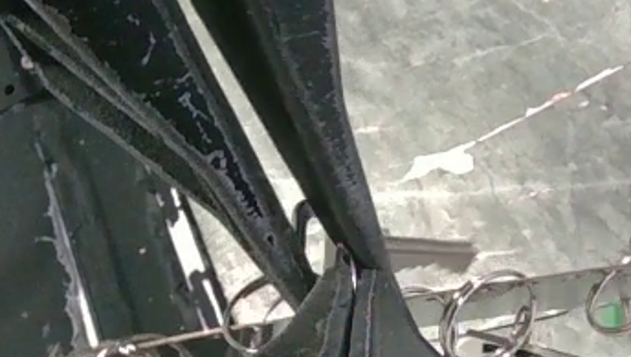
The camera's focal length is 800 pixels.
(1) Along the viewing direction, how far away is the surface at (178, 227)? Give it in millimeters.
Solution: 404 millimeters
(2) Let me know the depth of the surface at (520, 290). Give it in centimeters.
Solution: 34.5 centimeters
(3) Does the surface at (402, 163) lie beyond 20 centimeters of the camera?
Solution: yes
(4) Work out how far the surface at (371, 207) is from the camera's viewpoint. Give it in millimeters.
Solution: 145 millimeters
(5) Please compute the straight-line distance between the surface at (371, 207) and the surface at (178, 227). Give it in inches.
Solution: 10.7 inches
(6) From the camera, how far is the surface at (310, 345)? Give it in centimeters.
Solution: 10.2 centimeters
